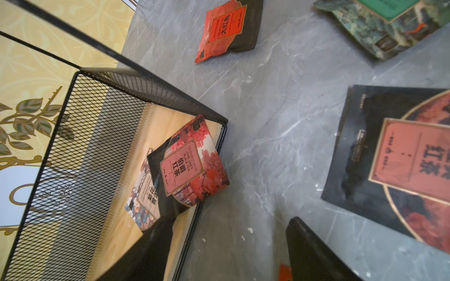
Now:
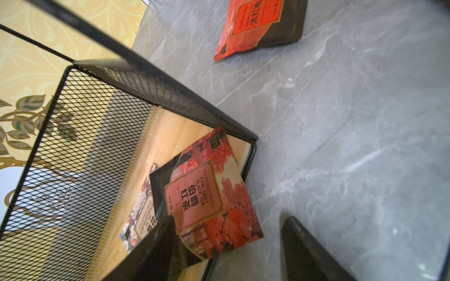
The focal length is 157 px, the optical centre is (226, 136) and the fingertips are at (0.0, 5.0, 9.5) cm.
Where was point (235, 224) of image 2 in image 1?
[211, 179]
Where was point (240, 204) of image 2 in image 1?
[214, 165]
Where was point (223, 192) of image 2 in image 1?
[203, 159]
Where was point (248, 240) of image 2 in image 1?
[220, 188]
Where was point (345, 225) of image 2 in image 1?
[280, 170]
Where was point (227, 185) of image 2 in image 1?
[206, 154]
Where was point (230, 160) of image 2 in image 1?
[207, 137]
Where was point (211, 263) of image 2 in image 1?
[198, 213]
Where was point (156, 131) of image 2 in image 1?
[150, 123]
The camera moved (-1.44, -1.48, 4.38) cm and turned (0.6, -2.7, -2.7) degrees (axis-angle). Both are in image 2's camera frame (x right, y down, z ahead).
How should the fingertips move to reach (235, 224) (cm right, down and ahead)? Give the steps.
Match in image 1: (211, 179)
Lens distortion: small
Without the rotation = (211, 179) rotated by (-0.6, 2.7, 2.7) degrees = (216, 180)
Shift in y = 180 - 224 = -44 px
Pixels from centre = 180 - 136 = 44 px
Depth = (focal length · move down - pixels from centre · move ahead) / shift = (157 · (-1.48) - 44 · 4.38) / (-44) = (-232.36 - 192.72) / (-44) = -425.08 / (-44) = 9.7 cm
Right of the camera ≈ 0.5 cm
Down from the camera ≈ 5.1 cm
From the fingertips = (right, down, depth) - fingertips = (0.5, 5.1, 9.7) - (0.0, 5.0, 9.5) = (0.5, 0.1, 0.2) cm
Would the fingertips close on that exact spot? yes
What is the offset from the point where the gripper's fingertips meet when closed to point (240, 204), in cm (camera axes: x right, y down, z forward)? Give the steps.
Match in image 1: (214, 165)
Lens distortion: small
Without the rotation = (214, 165) rotated by (-0.6, 2.7, 2.7) degrees = (220, 166)
Shift in y = 166 - 204 = -38 px
Pixels from centre = 166 - 136 = 30 px
Depth = (focal length · move down - pixels from centre · move ahead) / shift = (157 · (-1.48) - 30 · 4.38) / (-38) = (-232.36 - 131.4) / (-38) = -363.76 / (-38) = 9.6 cm
Right of the camera ≈ 0.8 cm
Down from the camera ≈ 3.9 cm
From the fingertips = (right, down, depth) - fingertips = (0.8, 3.9, 9.6) - (0.0, 5.0, 9.5) = (0.8, -1.1, 0.1) cm
Would the fingertips close on that exact spot? maybe
